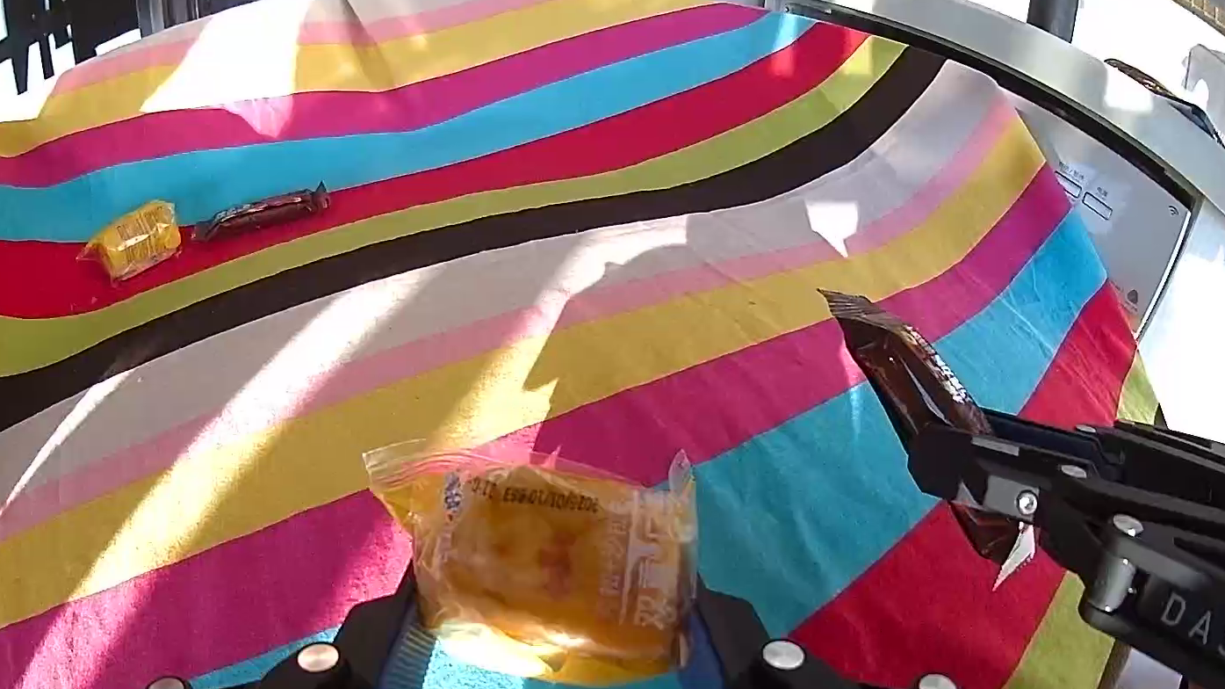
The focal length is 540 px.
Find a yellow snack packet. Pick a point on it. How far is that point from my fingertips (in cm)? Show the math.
Where the fingertips would meet: pixel (552, 562), depth ~ 13.1 cm
Yellow snack packet: pixel (548, 570), depth ~ 9.2 cm
Forward = object depth - fingertip depth = 9.2 - 13.1 = -3.9 cm
Right of the fingertips ~ -0.1 cm
Down from the fingertips ~ -0.9 cm
Distance = sqrt(forward**2 + right**2 + down**2) = sqrt((-3.9)**2 + (-0.1)**2 + (-0.9)**2) = 4.0 cm
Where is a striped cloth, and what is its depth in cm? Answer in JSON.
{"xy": [582, 233], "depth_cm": 30.2}
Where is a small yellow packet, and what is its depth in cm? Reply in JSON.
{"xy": [143, 237], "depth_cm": 25.4}
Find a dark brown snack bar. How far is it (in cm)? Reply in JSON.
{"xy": [918, 392], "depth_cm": 12.2}
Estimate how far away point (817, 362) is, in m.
0.224
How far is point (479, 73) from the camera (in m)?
0.406
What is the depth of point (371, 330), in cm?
22.8
